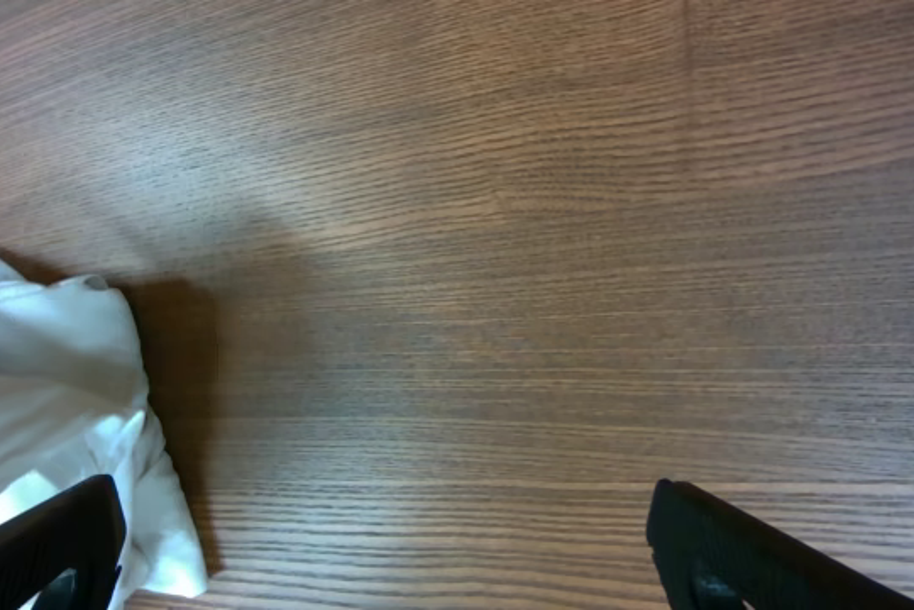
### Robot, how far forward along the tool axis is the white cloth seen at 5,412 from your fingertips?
115 mm

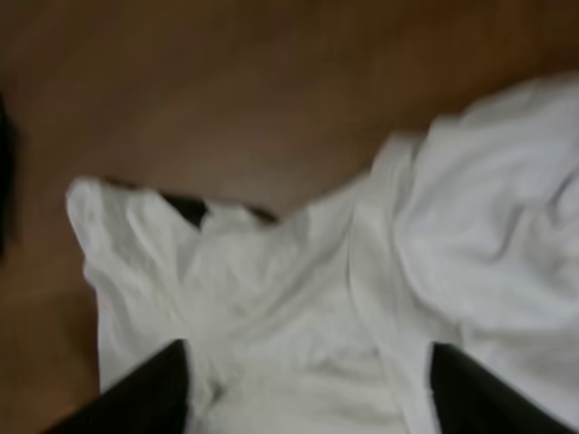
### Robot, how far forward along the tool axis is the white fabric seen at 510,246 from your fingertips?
112 mm

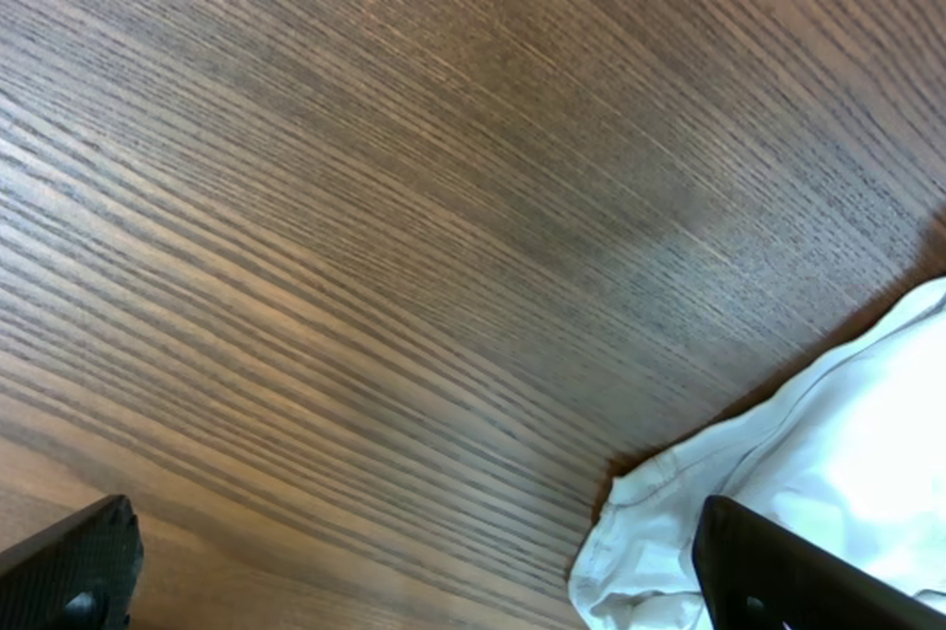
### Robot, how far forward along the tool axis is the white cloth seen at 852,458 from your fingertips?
112 mm

